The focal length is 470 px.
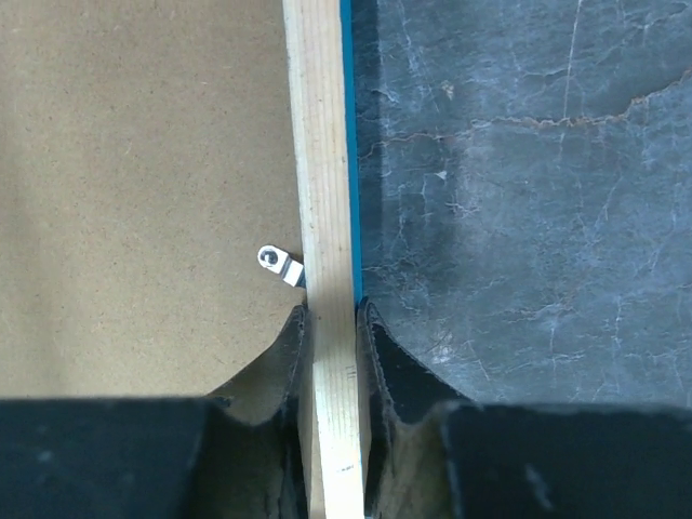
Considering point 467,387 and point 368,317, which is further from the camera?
point 467,387

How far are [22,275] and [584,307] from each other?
0.626 feet

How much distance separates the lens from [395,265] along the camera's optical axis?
0.502ft

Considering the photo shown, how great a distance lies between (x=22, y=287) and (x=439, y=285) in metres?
0.146

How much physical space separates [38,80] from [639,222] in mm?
185

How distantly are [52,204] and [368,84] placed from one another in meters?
0.108

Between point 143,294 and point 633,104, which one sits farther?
point 143,294

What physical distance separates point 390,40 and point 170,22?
6.1cm

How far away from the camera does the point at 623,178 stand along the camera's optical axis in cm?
13.6

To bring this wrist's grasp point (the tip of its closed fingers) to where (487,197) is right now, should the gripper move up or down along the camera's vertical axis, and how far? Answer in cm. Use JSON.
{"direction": "up", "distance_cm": 3.6}

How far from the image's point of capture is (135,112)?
13.7cm

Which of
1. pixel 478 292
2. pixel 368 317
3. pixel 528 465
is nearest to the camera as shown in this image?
pixel 528 465

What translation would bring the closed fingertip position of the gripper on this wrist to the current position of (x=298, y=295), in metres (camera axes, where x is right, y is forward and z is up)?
(-0.013, 0.002, 0.006)

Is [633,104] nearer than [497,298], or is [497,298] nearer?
[633,104]

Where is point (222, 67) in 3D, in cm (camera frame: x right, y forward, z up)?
(-3.4, 13.0, 5.4)

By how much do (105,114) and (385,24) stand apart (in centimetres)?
8.6

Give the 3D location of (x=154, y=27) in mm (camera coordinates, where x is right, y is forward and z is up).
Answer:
(-53, 129, 64)

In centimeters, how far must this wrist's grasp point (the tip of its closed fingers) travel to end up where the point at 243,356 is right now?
3.9

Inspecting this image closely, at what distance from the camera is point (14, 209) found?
0.154 meters

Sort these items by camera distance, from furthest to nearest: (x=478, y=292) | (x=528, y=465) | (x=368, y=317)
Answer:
(x=478, y=292)
(x=368, y=317)
(x=528, y=465)

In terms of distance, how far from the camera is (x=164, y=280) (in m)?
0.154

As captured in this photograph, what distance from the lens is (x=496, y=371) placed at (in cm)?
16.1

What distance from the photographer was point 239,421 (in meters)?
0.040

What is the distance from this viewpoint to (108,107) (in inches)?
5.40

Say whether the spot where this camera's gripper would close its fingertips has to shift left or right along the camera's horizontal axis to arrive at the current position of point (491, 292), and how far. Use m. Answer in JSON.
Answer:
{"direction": "right", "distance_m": 0.050}

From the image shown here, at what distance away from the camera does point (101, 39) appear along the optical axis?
132mm

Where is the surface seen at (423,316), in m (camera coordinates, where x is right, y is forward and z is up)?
(0.026, 0.158, -0.019)
